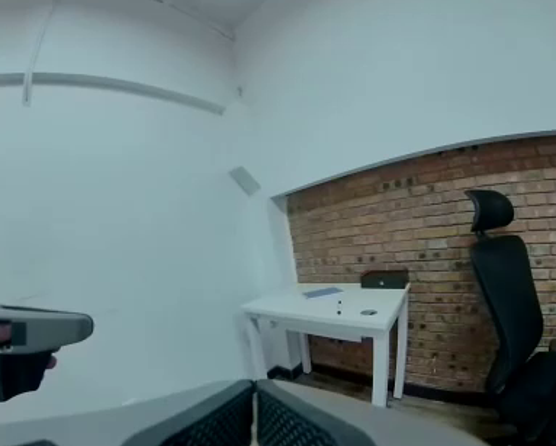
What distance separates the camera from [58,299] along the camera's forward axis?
646 millimetres

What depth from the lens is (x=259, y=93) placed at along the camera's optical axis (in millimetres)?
1621

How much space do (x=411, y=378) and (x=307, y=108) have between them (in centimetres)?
182.0

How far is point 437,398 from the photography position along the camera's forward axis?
0.92 metres

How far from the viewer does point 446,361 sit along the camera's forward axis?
3.114 feet

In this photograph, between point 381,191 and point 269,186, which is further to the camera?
point 269,186

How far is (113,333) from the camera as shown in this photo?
2.577ft

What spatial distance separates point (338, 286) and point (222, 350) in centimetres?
85.2

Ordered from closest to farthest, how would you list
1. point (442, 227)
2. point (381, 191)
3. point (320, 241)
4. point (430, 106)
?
point (430, 106)
point (442, 227)
point (381, 191)
point (320, 241)

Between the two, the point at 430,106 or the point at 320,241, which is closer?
the point at 430,106

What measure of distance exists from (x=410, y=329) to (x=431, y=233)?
56.8 centimetres

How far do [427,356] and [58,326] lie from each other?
5.144 ft

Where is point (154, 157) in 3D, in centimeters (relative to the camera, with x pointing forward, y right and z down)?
(116.0, -68.6, -39.8)

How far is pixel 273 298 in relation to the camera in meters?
1.26

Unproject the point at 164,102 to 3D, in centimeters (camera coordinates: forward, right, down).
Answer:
(127.2, -69.0, -79.9)

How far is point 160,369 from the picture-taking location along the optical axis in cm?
89.2

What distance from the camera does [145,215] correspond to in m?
1.06

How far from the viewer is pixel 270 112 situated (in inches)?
61.46

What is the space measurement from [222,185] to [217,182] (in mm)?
49

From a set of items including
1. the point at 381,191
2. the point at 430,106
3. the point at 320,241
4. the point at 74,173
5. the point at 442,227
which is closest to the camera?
the point at 74,173

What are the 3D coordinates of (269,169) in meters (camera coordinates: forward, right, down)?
(1.593, -0.059, -0.384)

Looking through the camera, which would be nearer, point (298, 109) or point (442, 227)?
point (442, 227)

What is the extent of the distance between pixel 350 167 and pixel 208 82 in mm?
1190
